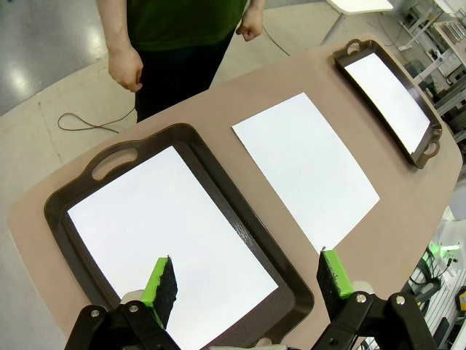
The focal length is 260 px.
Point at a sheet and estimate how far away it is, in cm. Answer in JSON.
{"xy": [303, 158], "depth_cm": 50.6}
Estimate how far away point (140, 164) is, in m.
0.414
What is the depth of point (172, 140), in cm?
43.7
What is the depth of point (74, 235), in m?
0.351
